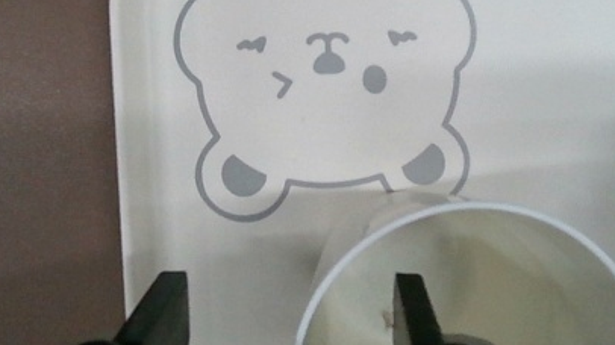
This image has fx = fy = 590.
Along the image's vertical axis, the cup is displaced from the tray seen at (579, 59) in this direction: down.
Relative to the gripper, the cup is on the right.
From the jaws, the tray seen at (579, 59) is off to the right as seen in the photo.
